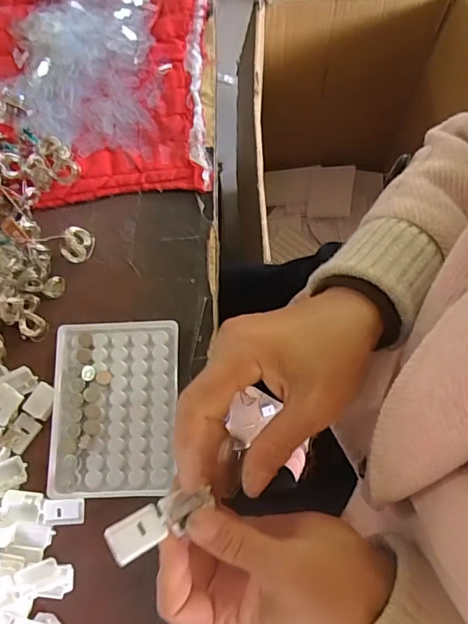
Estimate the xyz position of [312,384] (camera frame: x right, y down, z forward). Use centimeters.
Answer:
(4.0, 3.8, 24.4)

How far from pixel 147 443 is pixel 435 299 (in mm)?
217

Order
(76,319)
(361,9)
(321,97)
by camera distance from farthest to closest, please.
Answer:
(321,97), (361,9), (76,319)

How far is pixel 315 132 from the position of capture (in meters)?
1.03

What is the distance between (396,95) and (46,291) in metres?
0.82

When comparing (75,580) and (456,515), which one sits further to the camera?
(75,580)

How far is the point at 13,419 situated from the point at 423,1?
2.739 ft

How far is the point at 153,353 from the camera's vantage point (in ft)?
1.20

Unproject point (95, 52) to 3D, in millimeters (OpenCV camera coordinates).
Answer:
(-125, -234, 452)

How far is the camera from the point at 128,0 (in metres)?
0.48

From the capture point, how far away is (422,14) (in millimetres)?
792

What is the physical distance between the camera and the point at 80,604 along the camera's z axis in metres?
0.31

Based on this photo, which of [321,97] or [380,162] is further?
[380,162]

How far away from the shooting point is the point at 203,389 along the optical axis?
235 millimetres

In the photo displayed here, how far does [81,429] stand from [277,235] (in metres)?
0.82

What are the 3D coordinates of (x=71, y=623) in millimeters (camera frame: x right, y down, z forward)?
(-112, 214, 310)

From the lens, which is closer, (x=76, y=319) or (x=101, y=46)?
(x=76, y=319)

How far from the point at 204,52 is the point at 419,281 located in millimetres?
320

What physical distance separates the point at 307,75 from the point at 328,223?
1.011 feet

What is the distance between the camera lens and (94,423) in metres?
0.35

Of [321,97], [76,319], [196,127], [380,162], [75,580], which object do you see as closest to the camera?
[75,580]

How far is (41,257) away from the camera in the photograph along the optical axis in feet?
1.28

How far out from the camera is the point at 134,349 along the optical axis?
368mm
